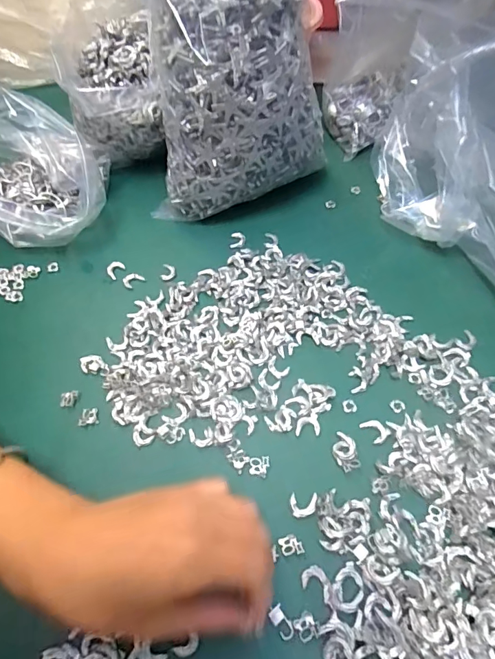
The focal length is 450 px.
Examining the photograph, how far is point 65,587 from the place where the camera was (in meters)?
0.222

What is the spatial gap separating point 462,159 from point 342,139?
0.560 feet

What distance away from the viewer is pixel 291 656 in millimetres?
274

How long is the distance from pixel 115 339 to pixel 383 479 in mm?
229

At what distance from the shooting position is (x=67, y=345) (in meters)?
0.372

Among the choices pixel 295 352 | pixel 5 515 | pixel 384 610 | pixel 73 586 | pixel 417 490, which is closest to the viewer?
pixel 73 586

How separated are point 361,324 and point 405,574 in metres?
0.178

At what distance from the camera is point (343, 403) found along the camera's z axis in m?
0.356

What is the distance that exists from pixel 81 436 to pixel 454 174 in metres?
0.373

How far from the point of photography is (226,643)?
0.275 m

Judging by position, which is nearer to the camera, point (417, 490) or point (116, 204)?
point (417, 490)

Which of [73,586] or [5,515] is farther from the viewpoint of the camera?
[5,515]

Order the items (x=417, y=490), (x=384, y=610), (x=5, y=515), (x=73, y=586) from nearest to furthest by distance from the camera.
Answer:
(x=73, y=586), (x=5, y=515), (x=384, y=610), (x=417, y=490)

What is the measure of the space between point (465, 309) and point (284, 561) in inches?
9.98

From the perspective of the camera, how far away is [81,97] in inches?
15.93

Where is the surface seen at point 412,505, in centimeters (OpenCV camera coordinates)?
(10.6, 11.3, 31.8)

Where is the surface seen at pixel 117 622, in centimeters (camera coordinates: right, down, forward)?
(-6.1, 13.5, 22.2)

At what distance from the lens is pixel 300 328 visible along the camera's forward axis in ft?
1.261

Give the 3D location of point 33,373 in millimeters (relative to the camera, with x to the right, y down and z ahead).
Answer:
(-173, 35, 358)

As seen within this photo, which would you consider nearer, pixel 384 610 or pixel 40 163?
pixel 384 610

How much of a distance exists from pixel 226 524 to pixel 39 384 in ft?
0.643

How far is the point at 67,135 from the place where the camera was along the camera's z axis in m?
0.412

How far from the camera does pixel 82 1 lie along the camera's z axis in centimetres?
40.4
